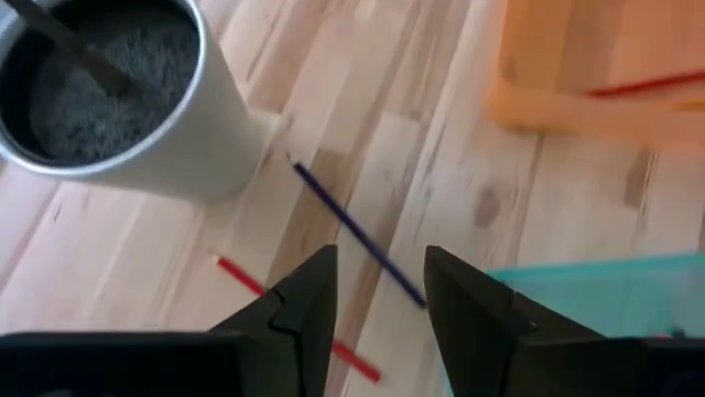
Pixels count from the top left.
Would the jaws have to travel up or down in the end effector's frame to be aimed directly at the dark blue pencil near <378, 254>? Down
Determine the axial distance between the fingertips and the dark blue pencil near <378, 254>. Roughly 16.1 centimeters
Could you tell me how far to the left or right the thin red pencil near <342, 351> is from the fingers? Left 2.1 centimeters
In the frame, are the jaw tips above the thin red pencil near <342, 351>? Yes
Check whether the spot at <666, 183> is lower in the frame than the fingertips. No
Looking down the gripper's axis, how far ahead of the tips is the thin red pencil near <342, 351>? Roughly 12.4 centimeters
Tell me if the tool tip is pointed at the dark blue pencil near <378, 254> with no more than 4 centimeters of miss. No
